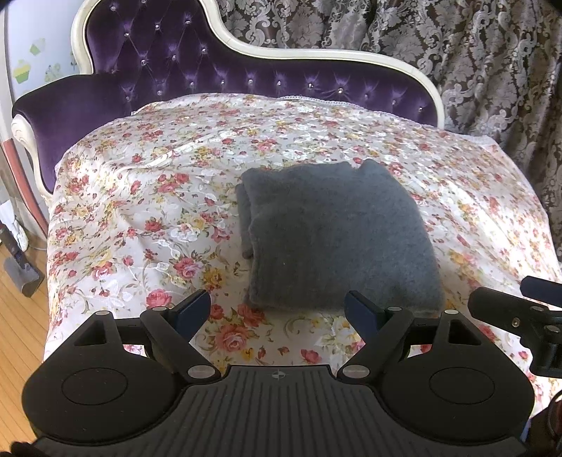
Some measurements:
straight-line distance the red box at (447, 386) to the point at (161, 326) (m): not in frame
pixel of the floral cover: (140, 210)
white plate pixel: white plate not found
